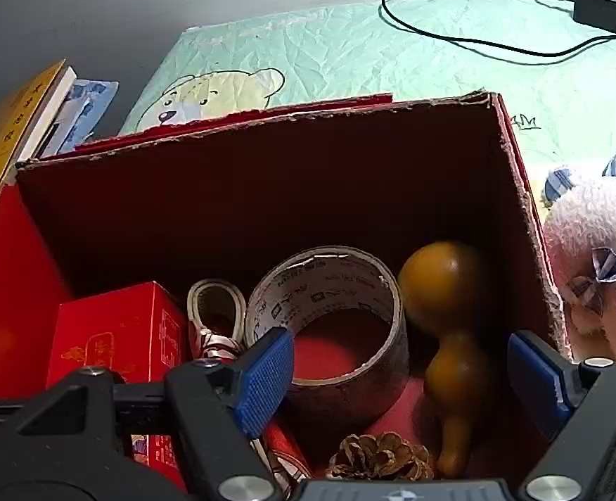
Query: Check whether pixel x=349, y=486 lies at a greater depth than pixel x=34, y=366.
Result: No.
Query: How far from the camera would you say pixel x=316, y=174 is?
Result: 0.282 metres.
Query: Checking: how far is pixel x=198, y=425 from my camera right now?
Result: 0.077 metres.
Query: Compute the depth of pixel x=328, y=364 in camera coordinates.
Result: 0.310 metres.
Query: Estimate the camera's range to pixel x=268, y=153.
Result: 0.274 metres.
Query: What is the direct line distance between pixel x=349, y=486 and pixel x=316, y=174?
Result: 0.233 metres.
